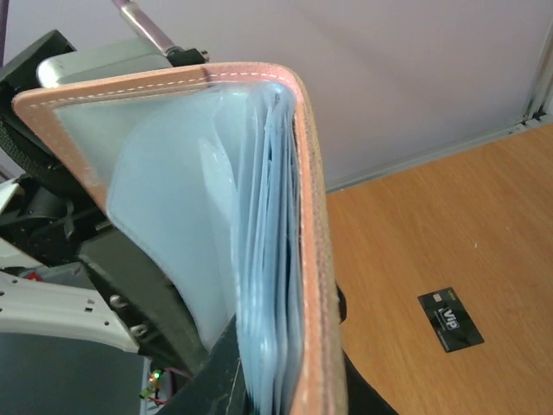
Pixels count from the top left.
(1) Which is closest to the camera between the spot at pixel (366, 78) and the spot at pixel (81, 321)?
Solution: the spot at pixel (81, 321)
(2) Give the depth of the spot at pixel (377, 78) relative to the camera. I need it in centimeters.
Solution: 59.3 cm
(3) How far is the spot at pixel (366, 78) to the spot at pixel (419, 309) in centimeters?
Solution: 38.9 cm
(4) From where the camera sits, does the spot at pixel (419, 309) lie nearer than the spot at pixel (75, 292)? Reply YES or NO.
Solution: NO
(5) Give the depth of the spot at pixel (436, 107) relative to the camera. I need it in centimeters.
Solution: 66.2 cm
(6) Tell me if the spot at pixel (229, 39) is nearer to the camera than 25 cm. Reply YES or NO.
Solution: NO
